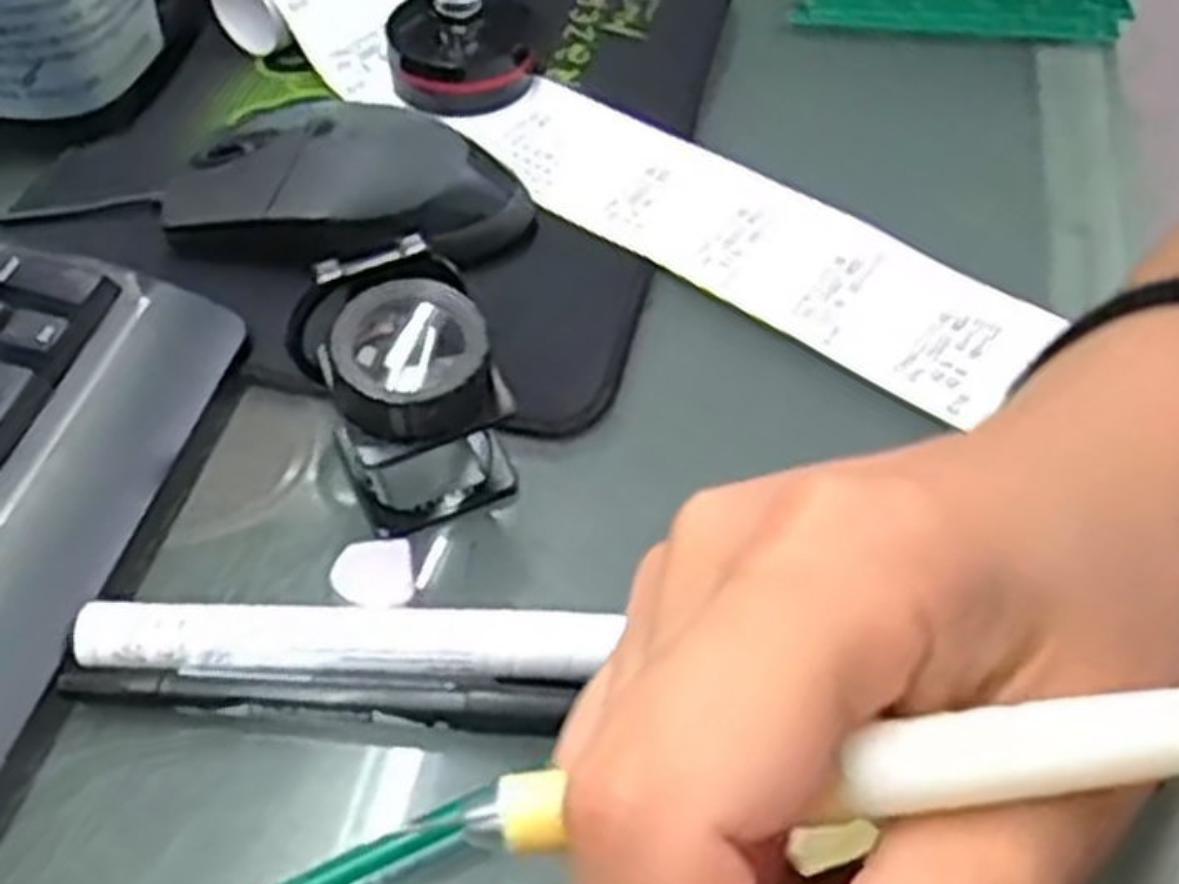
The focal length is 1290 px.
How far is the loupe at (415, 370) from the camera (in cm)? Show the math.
Edges: (349, 261), (467, 513)
Real span: about 7.1 cm
Span in pixels = sqrt((467 - 349)^2 + (513 - 261)^2) = 278 px
Distance from the camera = focal length * real span / span in pixels = 1290 * 7.1 / 278 = 32.9 cm
